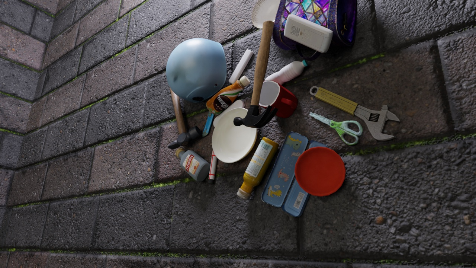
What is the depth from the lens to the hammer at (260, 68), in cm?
95.3
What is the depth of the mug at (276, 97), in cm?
97.8
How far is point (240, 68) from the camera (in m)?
1.178
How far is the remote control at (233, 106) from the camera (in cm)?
115.5
